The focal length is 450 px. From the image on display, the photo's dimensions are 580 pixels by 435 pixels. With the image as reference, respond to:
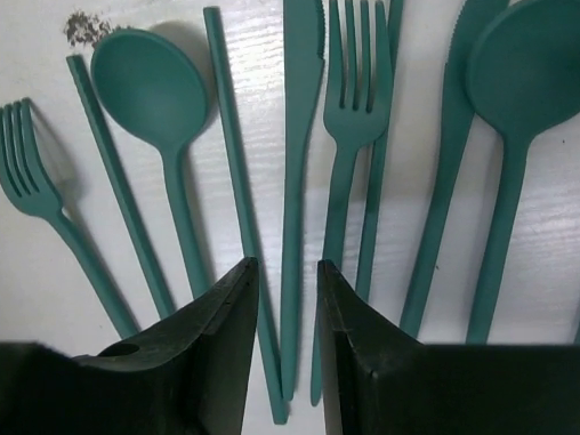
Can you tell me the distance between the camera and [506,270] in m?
0.171

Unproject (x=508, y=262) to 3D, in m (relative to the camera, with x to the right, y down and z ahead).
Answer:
(0.084, 0.017, 0.170)

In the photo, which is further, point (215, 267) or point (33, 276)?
point (33, 276)

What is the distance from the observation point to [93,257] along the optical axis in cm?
20.6

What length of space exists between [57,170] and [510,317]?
199 millimetres

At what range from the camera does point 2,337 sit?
0.796 ft

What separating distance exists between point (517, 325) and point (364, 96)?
0.113 metres

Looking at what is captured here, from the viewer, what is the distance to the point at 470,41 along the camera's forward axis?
14.2 cm

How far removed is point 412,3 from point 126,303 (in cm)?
17.7

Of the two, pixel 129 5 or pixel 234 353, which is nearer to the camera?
pixel 234 353

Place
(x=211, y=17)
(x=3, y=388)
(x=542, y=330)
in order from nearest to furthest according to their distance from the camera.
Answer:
(x=3, y=388), (x=211, y=17), (x=542, y=330)

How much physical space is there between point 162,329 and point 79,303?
156 millimetres

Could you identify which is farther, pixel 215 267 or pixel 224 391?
pixel 215 267

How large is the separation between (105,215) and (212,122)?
67 mm

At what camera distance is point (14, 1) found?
0.168m

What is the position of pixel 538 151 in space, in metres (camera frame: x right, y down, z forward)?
(0.086, -0.023, 0.152)

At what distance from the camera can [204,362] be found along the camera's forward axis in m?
0.077

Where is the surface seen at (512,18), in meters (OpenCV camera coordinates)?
(0.065, -0.058, 0.127)

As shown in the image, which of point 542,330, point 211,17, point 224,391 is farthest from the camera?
point 542,330

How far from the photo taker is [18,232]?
0.693 ft

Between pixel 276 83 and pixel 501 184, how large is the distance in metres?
0.088

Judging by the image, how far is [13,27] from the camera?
0.172 meters

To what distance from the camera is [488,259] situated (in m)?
0.168
